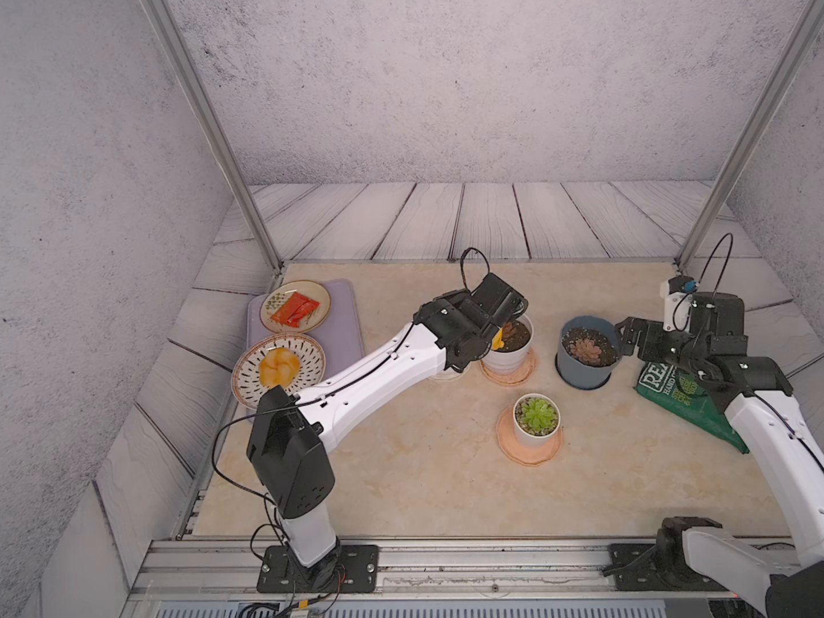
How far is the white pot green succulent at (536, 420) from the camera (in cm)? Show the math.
Real span ≈ 9.3 cm
Endpoints: (512, 420), (560, 420)
Apparent span = 560 - 512 = 48 px
Focal length ≈ 430 px
Depth = focal length × real span / apparent span = 430 × 9.3 / 48 = 83.3 cm
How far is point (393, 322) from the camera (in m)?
1.10
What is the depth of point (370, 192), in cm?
110.4
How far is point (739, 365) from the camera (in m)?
0.54
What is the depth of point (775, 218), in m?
0.92
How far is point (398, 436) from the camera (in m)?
0.91
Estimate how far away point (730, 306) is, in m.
0.57
